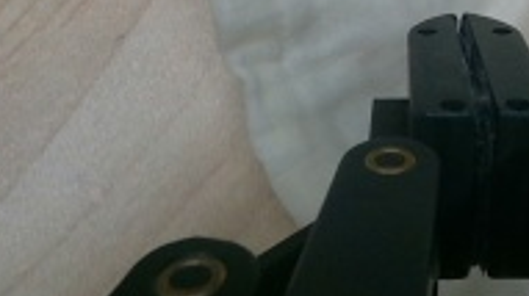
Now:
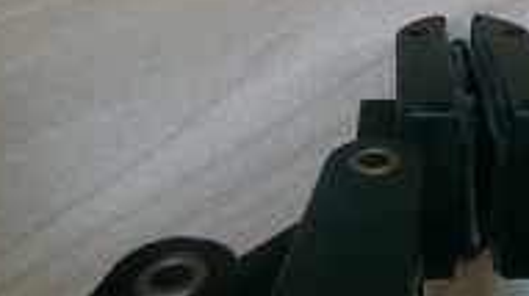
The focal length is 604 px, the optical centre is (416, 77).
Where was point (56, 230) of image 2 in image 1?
out of view
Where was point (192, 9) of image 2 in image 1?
out of view
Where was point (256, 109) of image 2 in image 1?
out of view
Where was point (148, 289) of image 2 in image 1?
on the gripper
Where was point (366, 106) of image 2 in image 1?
on the gripper
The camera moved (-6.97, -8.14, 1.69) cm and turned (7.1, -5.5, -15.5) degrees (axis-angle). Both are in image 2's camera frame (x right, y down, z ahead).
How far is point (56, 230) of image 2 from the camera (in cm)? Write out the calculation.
Same point in image 1: out of view, so can't triangulate
Estimated depth ≈ 11.1 cm
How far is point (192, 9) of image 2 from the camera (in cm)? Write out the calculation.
Same point in image 1: out of view, so can't triangulate
Estimated depth ≈ 12.9 cm
